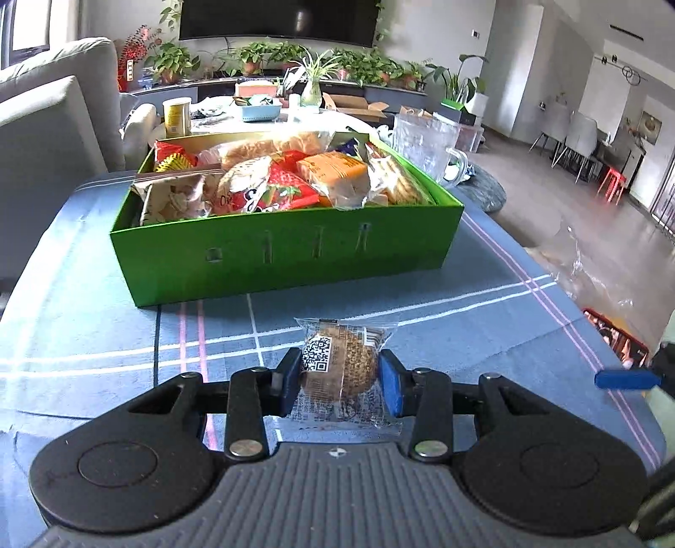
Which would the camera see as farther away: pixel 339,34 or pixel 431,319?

pixel 339,34

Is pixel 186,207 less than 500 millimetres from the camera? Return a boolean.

true

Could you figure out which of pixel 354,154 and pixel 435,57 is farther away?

pixel 435,57

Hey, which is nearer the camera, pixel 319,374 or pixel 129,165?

pixel 319,374

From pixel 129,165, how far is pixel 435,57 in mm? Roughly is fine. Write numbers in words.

three thousand fifty-one millimetres

